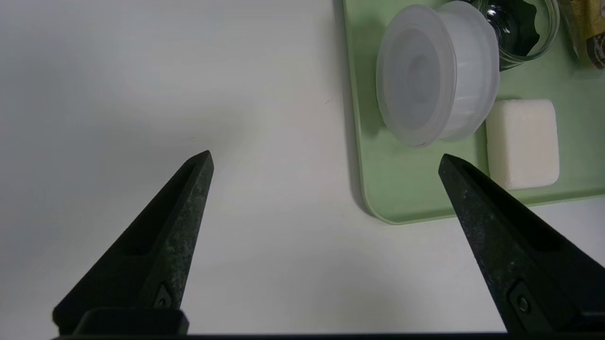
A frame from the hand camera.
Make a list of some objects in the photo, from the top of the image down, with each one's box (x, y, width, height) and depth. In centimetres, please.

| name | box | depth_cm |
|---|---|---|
| green tray | [344, 0, 261, 224] | 29.1 |
| glass jar | [473, 0, 87, 70] | 28.5 |
| translucent plastic container | [376, 1, 124, 146] | 20.3 |
| white square block | [486, 99, 74, 91] | 28.1 |

